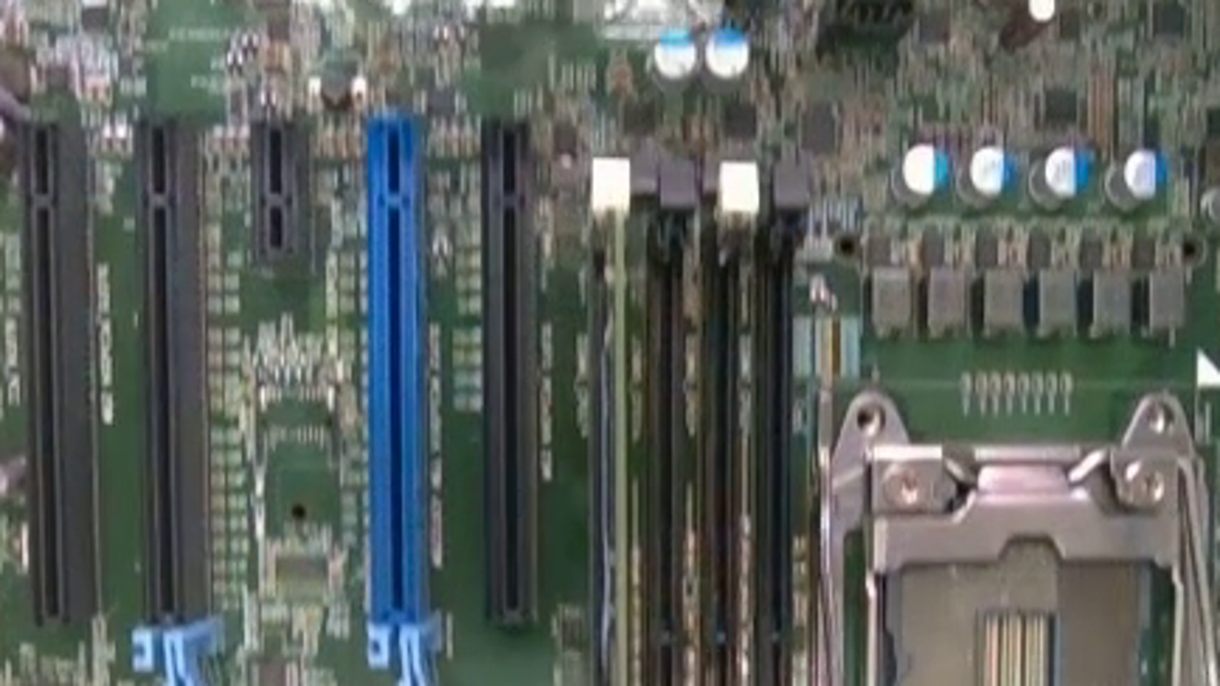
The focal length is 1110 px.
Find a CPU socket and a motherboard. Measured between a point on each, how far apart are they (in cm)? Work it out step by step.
CPU socket: at (1019, 676), depth ≈ 21.0 cm
Motherboard: at (437, 375), depth ≈ 20.6 cm
Gap in the image plane ≈ 12.4 cm
Depth gap = 21.0 − 20.6 = 0.4 cm
Straight-line distance = √(gap in the image plane² + depth gap²) = √(12.4² + 0.4²) = 12.4 cm
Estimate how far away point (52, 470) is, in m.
0.199
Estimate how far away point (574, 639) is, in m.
0.209
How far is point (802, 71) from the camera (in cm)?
20.6
